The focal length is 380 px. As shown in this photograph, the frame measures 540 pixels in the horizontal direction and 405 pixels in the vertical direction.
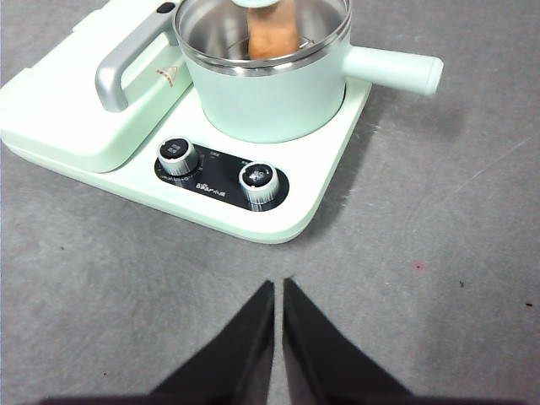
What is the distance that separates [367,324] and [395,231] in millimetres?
95

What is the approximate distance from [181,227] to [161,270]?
49 millimetres

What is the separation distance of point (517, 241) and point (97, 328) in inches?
15.20

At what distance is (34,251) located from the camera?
1.284 feet

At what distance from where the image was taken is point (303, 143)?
36.5 centimetres

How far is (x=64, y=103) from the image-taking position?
37.8 cm

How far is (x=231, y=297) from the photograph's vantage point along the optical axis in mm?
344

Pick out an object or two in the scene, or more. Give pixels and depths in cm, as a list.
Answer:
- orange-brown potato (273, 34): 33.5 cm
- steamer (266, 93): 32.0 cm

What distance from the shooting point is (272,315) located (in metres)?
0.11

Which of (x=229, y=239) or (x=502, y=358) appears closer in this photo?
(x=502, y=358)

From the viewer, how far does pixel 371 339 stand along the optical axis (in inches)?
12.30

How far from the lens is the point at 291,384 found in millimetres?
107

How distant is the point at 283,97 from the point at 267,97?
0.01 meters

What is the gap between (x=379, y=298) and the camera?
331 millimetres

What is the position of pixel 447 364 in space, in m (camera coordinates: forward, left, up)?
(0.297, -0.133, -0.127)

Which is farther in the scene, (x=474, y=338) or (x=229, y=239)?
(x=229, y=239)

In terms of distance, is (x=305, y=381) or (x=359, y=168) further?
(x=359, y=168)

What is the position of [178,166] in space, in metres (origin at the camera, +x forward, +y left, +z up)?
(0.343, 0.089, 0.031)
